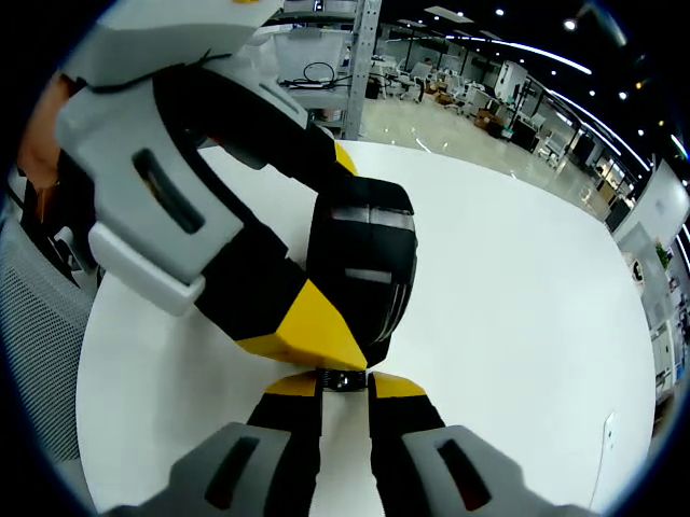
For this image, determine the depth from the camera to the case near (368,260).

I'd say 8.5 cm.

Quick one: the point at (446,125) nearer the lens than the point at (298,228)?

no

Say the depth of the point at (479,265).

The point at (479,265) sits about 19.2 cm away.

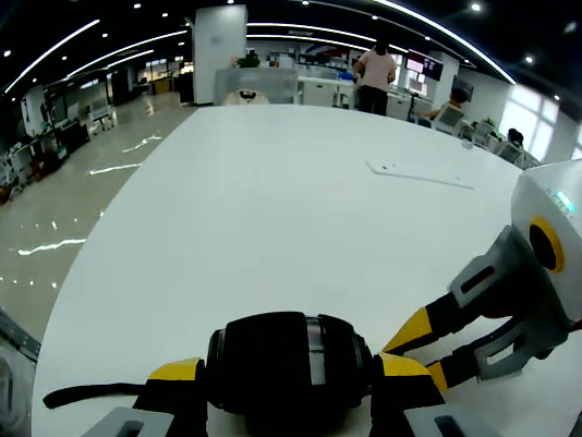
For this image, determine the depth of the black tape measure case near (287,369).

I'd say 7.0 cm.

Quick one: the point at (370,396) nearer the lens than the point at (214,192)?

yes

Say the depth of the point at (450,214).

The point at (450,214) sits about 32.4 cm away.

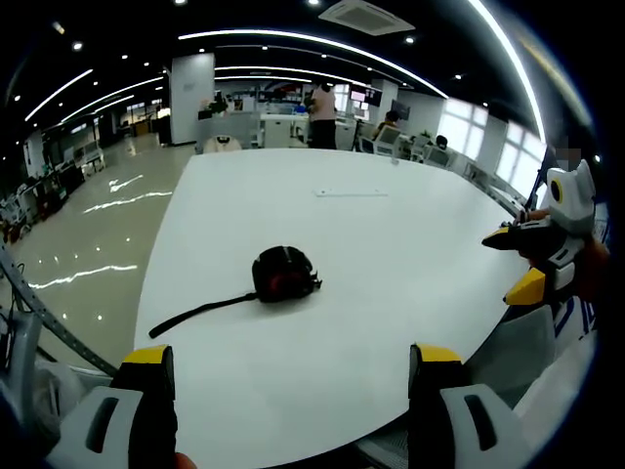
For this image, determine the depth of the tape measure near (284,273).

I'd say 28.0 cm.

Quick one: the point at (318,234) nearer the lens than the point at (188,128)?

yes

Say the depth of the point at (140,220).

The point at (140,220) sits about 178.4 cm away.

